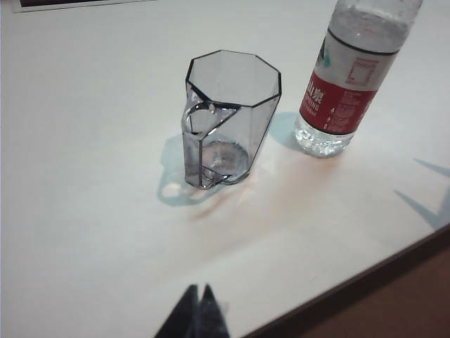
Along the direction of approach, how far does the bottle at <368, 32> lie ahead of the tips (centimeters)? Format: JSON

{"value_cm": 21.7}

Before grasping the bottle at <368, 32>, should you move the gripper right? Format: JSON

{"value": true}

